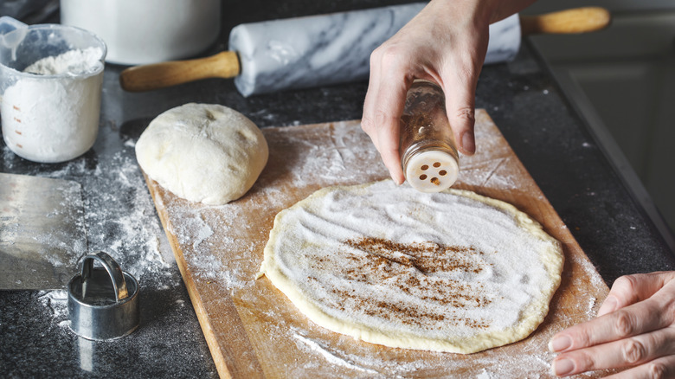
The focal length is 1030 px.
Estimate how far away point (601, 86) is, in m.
1.326
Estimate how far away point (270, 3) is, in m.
1.186
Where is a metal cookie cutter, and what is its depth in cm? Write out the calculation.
Location: (103, 299)
Edge pixels: (98, 252), (106, 339)
Size in pixels = √((106 - 98)² + (339 - 252)²) = 87 px
Physical size ≈ 6.2 cm
Distance = focal length × physical size / size in pixels = 1030 × 6.2 / 87 = 73.4 cm
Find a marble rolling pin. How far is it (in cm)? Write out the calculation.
Location: (334, 48)
Edge pixels: (119, 79), (607, 13)
Size in pixels = √((607 - 119)² + (79 - 13)²) = 492 px
Physical size ≈ 47.5 cm
Distance = focal length × physical size / size in pixels = 1030 × 47.5 / 492 = 99.4 cm
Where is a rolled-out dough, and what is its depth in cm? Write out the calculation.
Location: (414, 266)
Edge pixels: (266, 248), (559, 282)
Size in pixels = √((559 - 266)² + (282 - 248)²) = 295 px
Physical size ≈ 22.7 cm
Distance = focal length × physical size / size in pixels = 1030 × 22.7 / 295 = 79.3 cm
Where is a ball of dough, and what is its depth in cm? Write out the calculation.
Location: (203, 153)
Edge pixels: (136, 144), (266, 160)
Size in pixels = √((266 - 136)² + (160 - 144)²) = 131 px
Physical size ≈ 10.7 cm
Distance = focal length × physical size / size in pixels = 1030 × 10.7 / 131 = 84.1 cm
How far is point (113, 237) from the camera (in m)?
0.815
